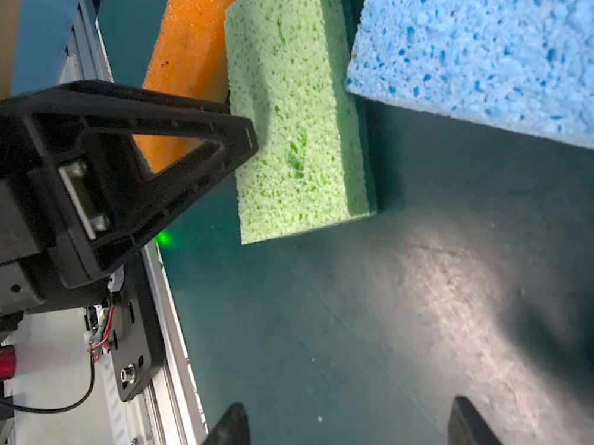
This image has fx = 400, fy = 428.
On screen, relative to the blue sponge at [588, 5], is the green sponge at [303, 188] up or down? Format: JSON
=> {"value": "down"}
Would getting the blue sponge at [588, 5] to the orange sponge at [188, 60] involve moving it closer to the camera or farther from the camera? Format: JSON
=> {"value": "farther"}
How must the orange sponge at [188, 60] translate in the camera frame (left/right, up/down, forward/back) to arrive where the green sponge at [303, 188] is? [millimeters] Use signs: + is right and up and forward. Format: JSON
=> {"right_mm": 74, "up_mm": -72, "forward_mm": -69}
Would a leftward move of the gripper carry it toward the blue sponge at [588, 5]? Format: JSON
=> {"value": false}
